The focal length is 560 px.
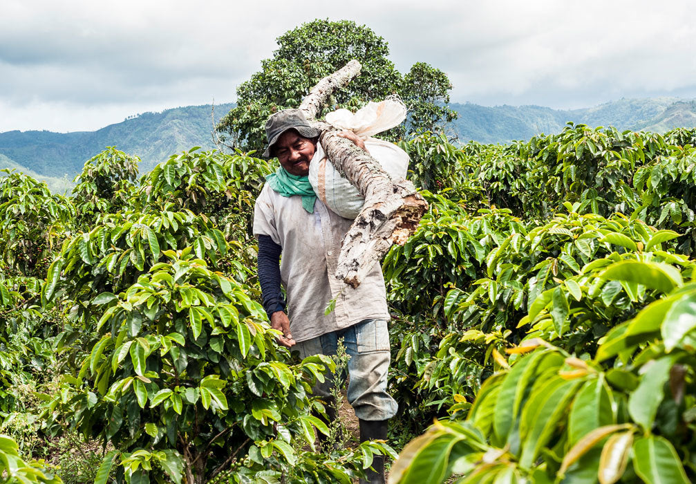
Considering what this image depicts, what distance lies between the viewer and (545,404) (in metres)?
0.70

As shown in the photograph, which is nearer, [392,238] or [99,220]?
[392,238]

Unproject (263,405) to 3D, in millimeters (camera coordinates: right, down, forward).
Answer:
(-313, 606, 2062)

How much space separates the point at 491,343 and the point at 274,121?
5.15ft

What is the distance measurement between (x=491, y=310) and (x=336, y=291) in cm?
77

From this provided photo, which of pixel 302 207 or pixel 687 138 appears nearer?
pixel 302 207

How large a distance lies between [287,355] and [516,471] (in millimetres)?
1964

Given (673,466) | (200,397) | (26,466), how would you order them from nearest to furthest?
(673,466)
(26,466)
(200,397)

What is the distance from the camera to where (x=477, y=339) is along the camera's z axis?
7.27 feet

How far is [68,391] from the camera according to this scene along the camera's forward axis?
2.04 m

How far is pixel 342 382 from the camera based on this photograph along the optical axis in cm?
264

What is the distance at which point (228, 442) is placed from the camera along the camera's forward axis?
2.24m

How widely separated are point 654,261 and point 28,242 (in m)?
4.88

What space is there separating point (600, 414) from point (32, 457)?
427cm

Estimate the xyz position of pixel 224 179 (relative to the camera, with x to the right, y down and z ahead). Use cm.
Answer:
(-86, -43, 386)

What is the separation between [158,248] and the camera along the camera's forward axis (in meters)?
2.72

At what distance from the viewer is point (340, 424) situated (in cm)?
240

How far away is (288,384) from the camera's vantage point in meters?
2.01

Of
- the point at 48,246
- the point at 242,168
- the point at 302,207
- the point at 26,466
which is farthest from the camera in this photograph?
the point at 48,246

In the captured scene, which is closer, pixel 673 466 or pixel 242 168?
pixel 673 466

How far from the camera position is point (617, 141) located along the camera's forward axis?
472 cm

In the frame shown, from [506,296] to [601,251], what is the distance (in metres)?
0.45

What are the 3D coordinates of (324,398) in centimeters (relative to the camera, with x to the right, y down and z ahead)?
(-13, 86, 305)
